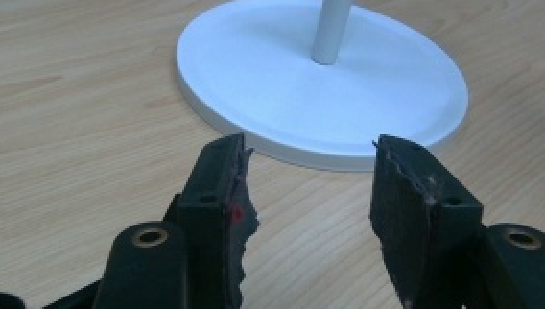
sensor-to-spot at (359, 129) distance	25.3 cm
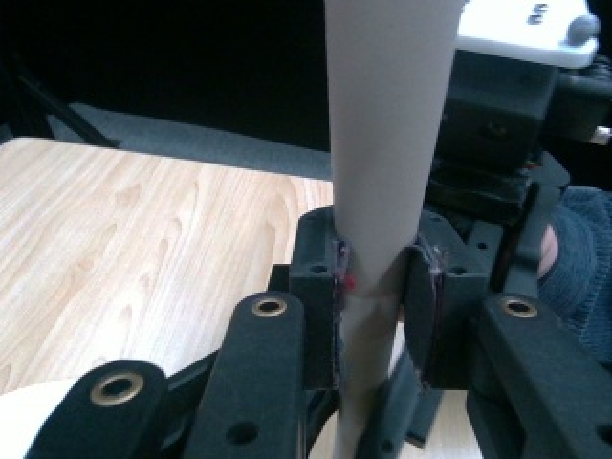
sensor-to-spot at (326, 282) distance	7.7 cm
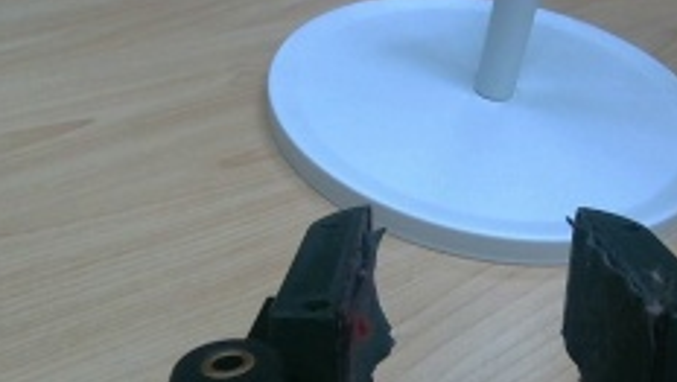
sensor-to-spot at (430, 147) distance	26.4 cm
